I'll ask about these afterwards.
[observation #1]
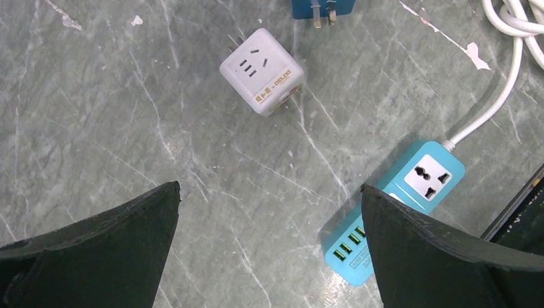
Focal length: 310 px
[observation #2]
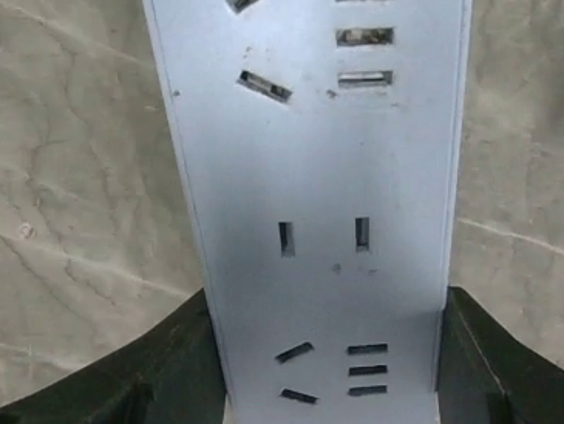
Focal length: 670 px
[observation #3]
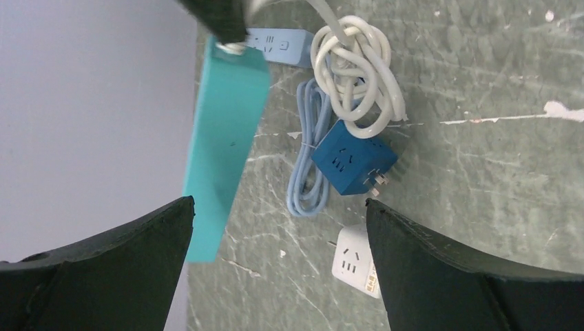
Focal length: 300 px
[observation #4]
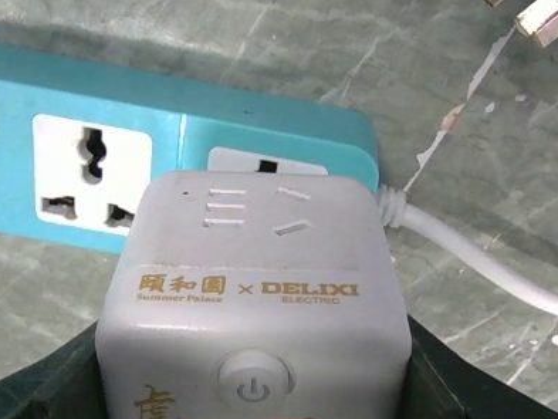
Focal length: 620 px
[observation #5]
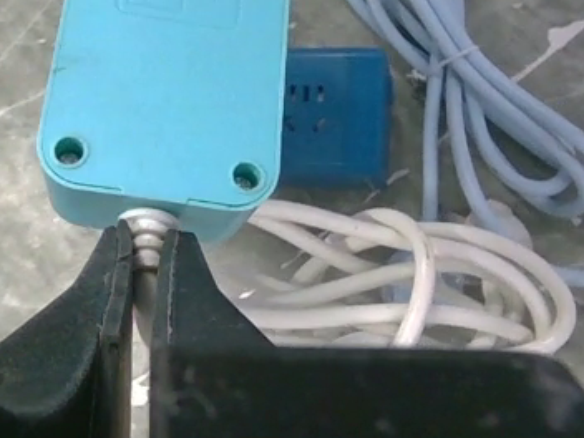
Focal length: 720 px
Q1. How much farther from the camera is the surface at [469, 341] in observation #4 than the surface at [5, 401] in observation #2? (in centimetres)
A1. 4.4 centimetres

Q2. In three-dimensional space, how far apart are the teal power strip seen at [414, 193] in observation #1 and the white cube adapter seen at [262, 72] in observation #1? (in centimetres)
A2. 18.2 centimetres

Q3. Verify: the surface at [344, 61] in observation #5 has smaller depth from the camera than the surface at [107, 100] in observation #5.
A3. no

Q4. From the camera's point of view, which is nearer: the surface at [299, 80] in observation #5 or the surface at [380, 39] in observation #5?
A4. the surface at [299, 80] in observation #5

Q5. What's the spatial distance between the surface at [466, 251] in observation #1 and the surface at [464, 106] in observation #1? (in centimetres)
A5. 29.4 centimetres

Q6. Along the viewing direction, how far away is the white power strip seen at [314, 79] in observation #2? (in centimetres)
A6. 9.4 centimetres

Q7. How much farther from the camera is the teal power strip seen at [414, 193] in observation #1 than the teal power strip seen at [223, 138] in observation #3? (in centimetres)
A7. 13.8 centimetres

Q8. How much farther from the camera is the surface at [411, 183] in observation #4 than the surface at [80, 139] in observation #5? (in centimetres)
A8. 6.5 centimetres

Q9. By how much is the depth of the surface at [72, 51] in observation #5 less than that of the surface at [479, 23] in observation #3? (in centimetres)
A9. 13.9 centimetres

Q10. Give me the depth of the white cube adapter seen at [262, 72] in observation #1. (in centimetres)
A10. 27.6 centimetres

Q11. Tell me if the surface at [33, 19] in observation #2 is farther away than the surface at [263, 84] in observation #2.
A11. yes

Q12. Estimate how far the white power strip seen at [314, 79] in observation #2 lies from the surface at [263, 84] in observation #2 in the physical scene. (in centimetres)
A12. 0.7 centimetres

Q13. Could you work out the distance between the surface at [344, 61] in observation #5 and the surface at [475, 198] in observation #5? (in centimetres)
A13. 9.1 centimetres

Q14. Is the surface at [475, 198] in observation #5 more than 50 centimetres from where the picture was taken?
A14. no

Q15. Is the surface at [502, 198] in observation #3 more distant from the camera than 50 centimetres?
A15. no

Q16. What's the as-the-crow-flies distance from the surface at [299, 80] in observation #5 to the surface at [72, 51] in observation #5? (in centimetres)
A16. 19.6 centimetres

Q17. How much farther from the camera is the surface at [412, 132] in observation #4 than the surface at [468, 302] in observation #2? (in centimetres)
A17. 7.1 centimetres

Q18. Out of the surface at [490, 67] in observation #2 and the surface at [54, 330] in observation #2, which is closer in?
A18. the surface at [490, 67] in observation #2

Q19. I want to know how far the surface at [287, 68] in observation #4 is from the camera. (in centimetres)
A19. 19.2 centimetres

